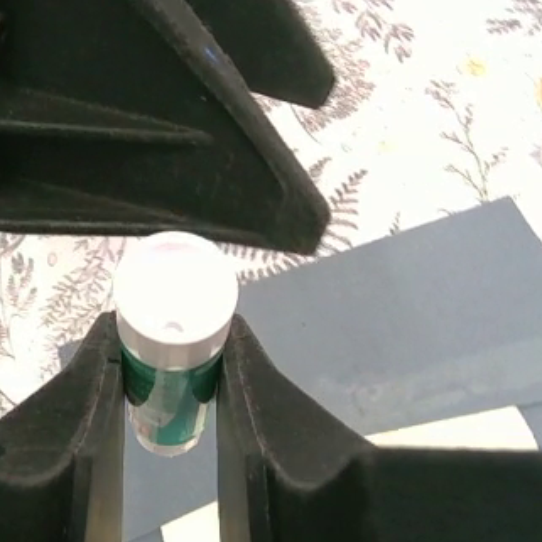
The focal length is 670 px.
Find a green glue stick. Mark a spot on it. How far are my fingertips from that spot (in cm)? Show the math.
Where the fingertips would meet: at (176, 329), depth ≈ 14.9 cm
Green glue stick: at (176, 286), depth ≈ 10.5 cm
Forward = object depth - fingertip depth = 10.5 - 14.9 = -4.4 cm
Right of the fingertips ≈ 0.0 cm
Down from the fingertips ≈ -1.2 cm
Distance = sqrt(forward^2 + right^2 + down^2) = sqrt((-4.4)^2 + 0.0^2 + (-1.2)^2) = 4.6 cm
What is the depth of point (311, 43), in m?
0.201
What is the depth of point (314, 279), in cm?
30.2
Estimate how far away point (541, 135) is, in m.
0.314
